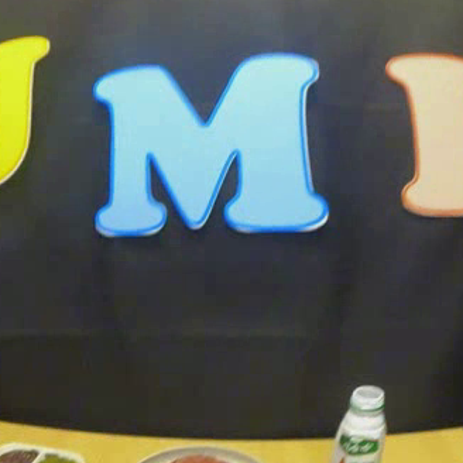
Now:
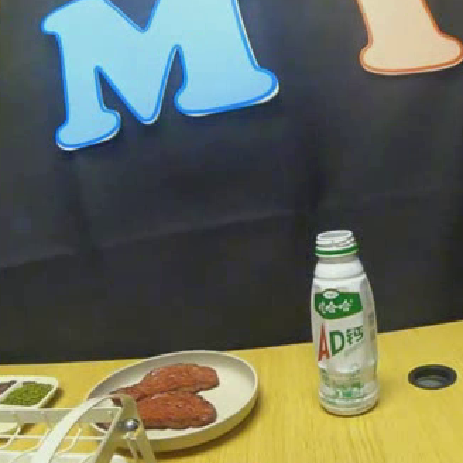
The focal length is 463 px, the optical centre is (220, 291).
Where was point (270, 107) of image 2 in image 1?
[314, 234]
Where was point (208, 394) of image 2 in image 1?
out of view
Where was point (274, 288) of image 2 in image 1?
[286, 397]
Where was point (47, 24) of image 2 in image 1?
[100, 88]
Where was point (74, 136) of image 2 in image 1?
[114, 222]
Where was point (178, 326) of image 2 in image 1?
[190, 415]
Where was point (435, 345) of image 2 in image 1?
[414, 454]
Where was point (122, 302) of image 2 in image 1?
[138, 384]
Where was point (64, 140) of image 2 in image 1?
[103, 224]
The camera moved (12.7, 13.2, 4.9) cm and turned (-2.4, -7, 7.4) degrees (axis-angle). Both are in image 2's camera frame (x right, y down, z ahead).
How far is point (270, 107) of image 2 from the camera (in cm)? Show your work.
Same point in image 1: (314, 234)
Lens distortion: too large to triangulate
Estimated depth ~ 57.2 cm
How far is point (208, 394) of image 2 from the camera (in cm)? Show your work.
Same point in image 1: out of view, so can't triangulate
Estimated depth ~ 52.1 cm
